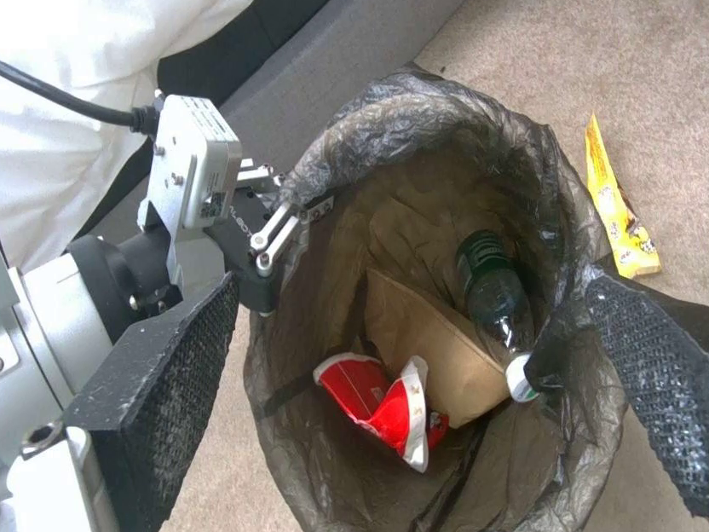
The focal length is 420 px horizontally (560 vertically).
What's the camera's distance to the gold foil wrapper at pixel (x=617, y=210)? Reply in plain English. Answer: The camera is separated from the gold foil wrapper at pixel (x=617, y=210) by 21.6 in.
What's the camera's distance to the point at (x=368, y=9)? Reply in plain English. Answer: The camera is separated from the point at (x=368, y=9) by 29.2 in.
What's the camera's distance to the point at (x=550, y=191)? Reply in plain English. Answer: The camera is separated from the point at (x=550, y=191) by 10.2 in.
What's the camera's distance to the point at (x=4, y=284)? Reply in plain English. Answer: The camera is separated from the point at (x=4, y=284) by 7.8 in.
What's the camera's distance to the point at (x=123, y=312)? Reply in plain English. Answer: The camera is separated from the point at (x=123, y=312) by 9.4 in.
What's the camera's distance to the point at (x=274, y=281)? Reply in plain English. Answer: The camera is separated from the point at (x=274, y=281) by 10.1 in.
